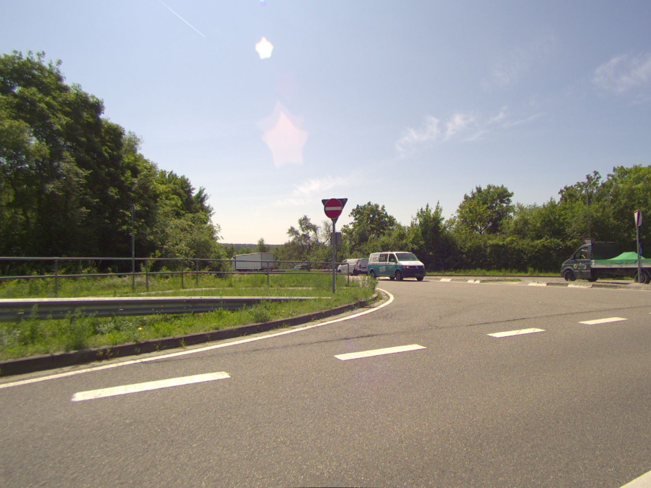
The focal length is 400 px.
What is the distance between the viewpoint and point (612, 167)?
1775 inches

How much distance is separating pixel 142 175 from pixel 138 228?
156 inches

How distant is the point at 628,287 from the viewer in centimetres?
1598

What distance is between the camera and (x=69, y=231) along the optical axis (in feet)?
67.7

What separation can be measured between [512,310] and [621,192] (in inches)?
1542

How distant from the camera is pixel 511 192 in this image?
4799 centimetres

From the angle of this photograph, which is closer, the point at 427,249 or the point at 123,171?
the point at 123,171

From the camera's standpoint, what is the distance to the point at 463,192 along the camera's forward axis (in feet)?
167

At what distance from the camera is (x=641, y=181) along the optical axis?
37.9m

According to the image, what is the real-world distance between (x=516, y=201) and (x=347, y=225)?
74.4 ft

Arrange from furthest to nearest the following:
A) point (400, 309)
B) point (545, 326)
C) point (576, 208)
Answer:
1. point (576, 208)
2. point (400, 309)
3. point (545, 326)

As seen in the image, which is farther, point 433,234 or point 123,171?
point 433,234

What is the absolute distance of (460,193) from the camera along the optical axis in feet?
169

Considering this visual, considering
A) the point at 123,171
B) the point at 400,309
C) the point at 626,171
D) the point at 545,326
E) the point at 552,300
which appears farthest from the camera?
the point at 626,171

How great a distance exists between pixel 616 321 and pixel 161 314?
893cm

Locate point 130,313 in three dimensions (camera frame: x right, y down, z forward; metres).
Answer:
(-3.44, 1.18, 7.15)

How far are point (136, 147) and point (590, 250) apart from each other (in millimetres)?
32325

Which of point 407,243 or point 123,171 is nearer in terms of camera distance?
point 123,171

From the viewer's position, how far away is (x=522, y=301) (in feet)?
36.2

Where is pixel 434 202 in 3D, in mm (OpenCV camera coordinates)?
(12096, -4400, 44187)

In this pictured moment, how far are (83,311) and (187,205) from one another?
128ft

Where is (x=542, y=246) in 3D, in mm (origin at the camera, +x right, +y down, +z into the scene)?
(20759, 219, 37715)

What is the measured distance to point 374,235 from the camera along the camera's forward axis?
52.4m
